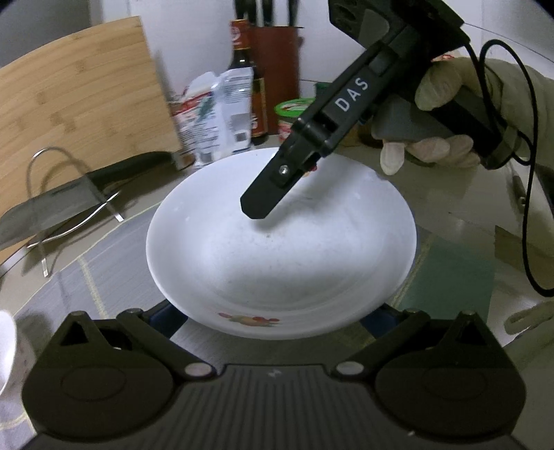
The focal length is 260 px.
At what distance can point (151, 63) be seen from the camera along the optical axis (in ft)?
1.003

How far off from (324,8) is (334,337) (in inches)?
20.97

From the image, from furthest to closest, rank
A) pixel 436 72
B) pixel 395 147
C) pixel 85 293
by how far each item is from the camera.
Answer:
pixel 85 293, pixel 395 147, pixel 436 72

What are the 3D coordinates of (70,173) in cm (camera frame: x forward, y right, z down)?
(25.8, -27.5, -7.2)

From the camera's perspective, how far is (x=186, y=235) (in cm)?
17.4

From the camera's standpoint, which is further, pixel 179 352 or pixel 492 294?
pixel 492 294

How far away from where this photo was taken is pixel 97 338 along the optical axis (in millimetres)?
62

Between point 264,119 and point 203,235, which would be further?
point 264,119

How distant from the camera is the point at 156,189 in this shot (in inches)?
15.43

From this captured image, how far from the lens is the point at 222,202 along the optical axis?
0.200 m

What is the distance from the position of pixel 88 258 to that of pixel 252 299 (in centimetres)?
27.3

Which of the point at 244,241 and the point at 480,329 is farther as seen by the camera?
the point at 244,241

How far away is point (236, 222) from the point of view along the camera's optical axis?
19.6cm

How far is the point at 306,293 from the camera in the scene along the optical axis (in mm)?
159

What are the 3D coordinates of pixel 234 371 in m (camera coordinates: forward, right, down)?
(0.059, -0.011, 0.037)

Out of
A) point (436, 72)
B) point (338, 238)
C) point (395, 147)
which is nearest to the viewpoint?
point (436, 72)

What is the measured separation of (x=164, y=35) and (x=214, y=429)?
21.23 inches

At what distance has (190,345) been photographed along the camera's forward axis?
0.205 metres

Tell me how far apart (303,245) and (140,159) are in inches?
10.44

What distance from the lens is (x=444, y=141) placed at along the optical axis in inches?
5.67

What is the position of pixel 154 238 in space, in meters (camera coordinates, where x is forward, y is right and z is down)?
(0.149, -0.077, 0.007)

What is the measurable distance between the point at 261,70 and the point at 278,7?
0.567ft

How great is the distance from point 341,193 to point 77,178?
32.5 cm
